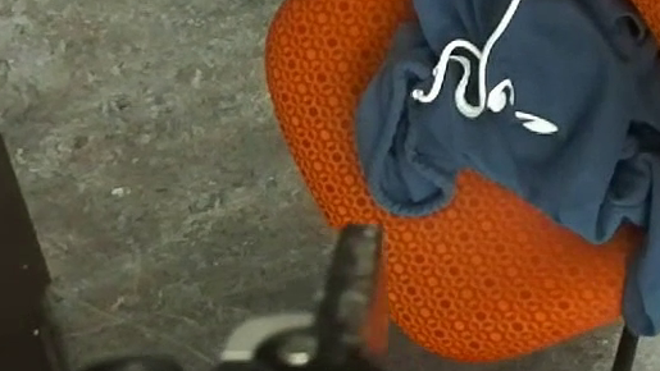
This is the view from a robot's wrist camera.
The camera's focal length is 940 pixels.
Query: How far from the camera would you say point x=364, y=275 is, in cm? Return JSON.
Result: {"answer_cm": 13.8}
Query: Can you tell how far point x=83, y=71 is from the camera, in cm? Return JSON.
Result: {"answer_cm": 168.7}
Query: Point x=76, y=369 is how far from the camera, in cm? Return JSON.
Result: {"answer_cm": 183.0}
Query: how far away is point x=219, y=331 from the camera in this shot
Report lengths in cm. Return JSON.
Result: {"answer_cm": 174.2}
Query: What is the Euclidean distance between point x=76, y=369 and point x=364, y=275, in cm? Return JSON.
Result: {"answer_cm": 178.4}
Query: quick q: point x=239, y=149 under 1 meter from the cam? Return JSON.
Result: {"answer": false}
